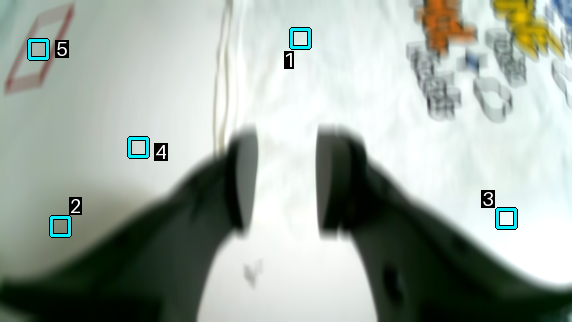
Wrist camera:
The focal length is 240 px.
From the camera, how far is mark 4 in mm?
The camera sees mark 4 at a depth of 277 mm.

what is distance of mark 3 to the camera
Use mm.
Relative to the camera, mark 3 sits at a depth of 207 mm.

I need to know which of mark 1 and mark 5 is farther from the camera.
From the camera's viewpoint, the farther of mark 1 and mark 5 is mark 5.

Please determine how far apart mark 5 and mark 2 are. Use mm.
The vector from mark 5 to mark 2 has a length of 319 mm.

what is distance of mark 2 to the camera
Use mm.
The distance between the lens and mark 2 is 253 mm.

